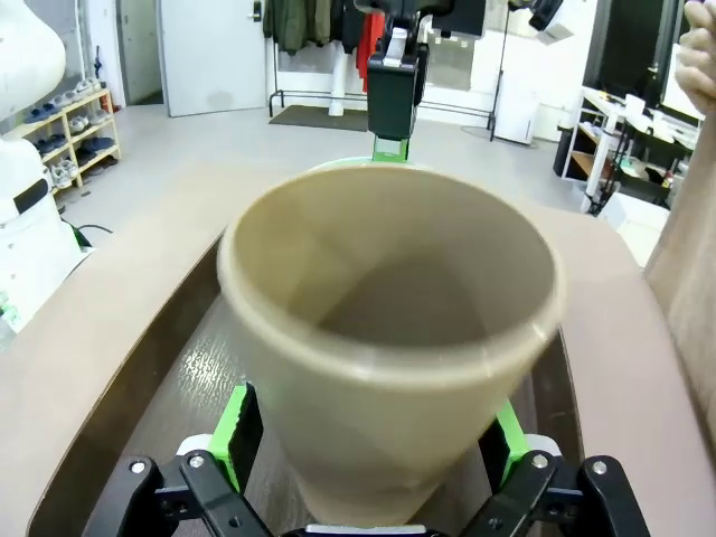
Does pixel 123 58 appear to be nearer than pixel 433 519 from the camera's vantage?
No

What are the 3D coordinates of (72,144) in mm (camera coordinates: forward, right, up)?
(2306, -2089, 1015)

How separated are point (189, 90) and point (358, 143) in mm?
1958

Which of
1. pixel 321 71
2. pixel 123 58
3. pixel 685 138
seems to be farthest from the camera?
pixel 123 58

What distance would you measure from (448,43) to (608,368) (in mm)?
3545

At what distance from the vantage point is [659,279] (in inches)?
13.68

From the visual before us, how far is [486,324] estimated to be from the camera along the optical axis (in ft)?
0.388

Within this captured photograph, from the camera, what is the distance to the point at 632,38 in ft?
8.448

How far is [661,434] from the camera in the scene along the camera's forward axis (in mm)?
227

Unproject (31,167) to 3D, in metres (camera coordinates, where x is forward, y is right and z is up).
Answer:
(0.372, -0.408, 0.146)

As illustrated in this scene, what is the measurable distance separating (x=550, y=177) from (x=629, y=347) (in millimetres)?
2846

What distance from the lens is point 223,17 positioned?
3.012 metres

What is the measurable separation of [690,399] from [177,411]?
15.54 inches

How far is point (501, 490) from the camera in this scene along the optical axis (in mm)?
82

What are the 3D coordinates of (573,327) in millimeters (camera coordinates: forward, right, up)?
(314, 183, -37)

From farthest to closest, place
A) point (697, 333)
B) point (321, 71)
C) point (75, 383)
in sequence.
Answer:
1. point (321, 71)
2. point (697, 333)
3. point (75, 383)

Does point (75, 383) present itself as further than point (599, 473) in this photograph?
Yes

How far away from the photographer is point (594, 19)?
2576 millimetres

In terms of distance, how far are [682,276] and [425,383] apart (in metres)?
0.385

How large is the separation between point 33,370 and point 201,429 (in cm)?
16.8

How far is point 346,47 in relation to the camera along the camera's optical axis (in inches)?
117.34

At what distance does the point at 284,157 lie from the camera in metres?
2.684

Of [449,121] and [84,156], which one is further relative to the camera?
[449,121]
